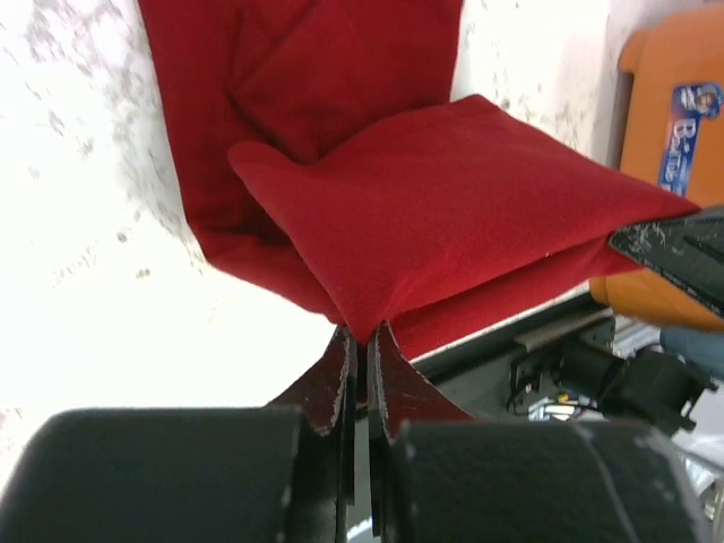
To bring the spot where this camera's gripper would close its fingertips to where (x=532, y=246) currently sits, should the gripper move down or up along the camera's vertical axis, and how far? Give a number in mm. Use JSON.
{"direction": "up", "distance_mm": 31}

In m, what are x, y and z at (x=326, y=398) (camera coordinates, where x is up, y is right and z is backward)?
(-0.023, -0.008, -0.082)

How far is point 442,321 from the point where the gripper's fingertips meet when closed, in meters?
0.061

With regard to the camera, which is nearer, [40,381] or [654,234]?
[654,234]

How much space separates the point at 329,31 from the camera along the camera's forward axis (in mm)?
287

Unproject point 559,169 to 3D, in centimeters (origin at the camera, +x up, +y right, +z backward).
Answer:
(5.6, 10.3, -23.7)

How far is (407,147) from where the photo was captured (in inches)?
10.55

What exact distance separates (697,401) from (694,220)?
0.292 metres

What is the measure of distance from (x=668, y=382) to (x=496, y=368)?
16.8 cm

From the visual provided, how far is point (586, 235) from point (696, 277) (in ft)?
0.228

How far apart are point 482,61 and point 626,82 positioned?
23.1 cm

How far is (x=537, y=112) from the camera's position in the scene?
43.5cm

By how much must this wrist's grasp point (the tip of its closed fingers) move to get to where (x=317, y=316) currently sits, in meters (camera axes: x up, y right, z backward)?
(-0.016, -0.039, -0.207)

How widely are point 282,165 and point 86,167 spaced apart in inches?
4.33

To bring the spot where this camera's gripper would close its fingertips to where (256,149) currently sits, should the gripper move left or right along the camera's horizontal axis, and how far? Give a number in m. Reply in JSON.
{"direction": "left", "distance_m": 0.067}

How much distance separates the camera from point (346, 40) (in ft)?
0.973

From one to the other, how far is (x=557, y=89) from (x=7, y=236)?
467mm

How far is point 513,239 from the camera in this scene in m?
0.201

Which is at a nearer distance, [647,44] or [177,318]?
[177,318]

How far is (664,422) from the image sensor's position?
426mm

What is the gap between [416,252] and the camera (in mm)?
172

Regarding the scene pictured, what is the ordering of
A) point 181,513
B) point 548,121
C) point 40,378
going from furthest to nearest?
point 548,121 → point 40,378 → point 181,513

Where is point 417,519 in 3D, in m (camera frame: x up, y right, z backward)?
(-0.016, 0.003, -0.029)

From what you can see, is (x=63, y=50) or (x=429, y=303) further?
(x=63, y=50)

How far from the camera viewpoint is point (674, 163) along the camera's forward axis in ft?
1.464

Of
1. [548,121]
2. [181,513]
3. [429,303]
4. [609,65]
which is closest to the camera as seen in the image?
[181,513]

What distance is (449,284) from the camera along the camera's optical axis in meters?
0.187
